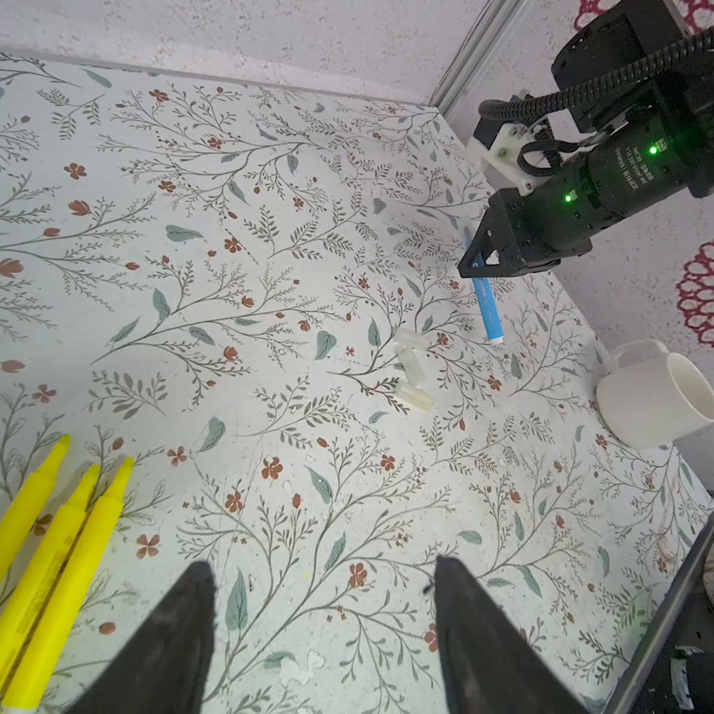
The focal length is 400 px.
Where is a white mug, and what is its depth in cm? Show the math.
Pixel: (658, 403)
Edge pixels: (601, 413), (698, 370)
Size in pixels = sqrt((698 - 601)^2 + (413 - 370)^2) = 106 px
Actual size: about 12.9 cm
Depth = focal length * actual size / size in pixels = 400 * 12.9 / 106 = 48.7 cm
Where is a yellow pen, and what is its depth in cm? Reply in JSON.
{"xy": [51, 633], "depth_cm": 19.9}
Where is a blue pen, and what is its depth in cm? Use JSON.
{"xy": [484, 293], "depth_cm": 41.9}
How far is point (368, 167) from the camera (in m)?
0.513
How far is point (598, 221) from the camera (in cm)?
31.3
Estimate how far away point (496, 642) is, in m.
0.068
